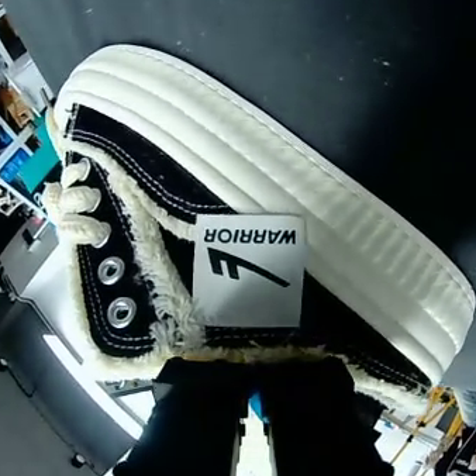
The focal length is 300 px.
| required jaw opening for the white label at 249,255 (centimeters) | 3.2 |
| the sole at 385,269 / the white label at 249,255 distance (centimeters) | 3.8 |
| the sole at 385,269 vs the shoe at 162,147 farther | shoe |
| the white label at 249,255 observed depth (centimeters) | 8.2 |
